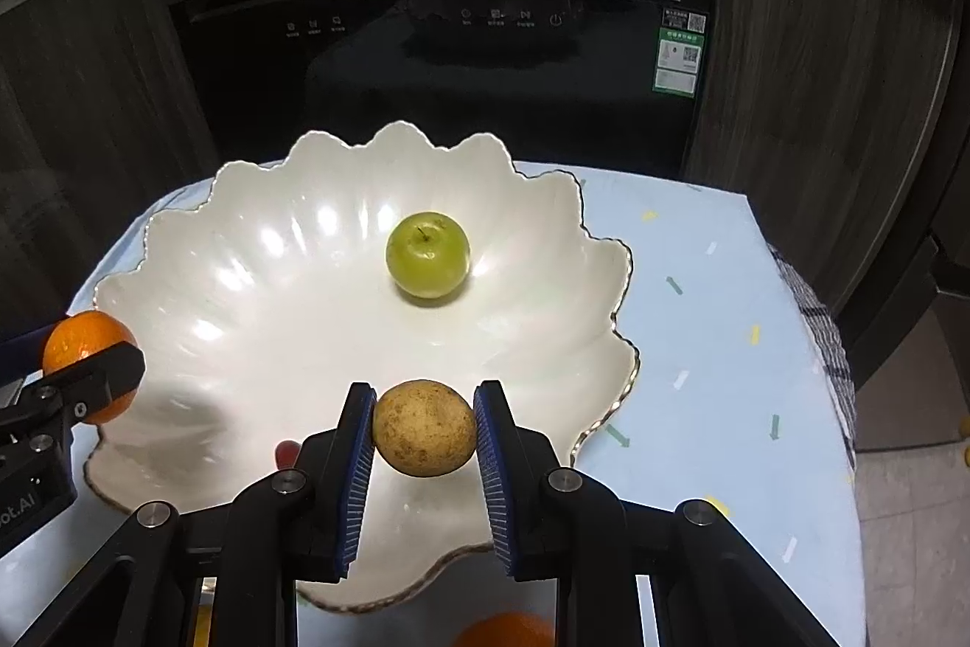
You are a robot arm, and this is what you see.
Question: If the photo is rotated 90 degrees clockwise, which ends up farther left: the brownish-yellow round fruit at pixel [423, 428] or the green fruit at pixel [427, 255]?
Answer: The brownish-yellow round fruit

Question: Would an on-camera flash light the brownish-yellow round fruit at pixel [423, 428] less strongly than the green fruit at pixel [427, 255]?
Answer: No

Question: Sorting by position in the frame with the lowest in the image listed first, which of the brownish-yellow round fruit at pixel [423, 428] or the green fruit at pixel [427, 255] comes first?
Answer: The brownish-yellow round fruit

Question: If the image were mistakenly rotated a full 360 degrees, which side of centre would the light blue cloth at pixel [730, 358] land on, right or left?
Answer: Right

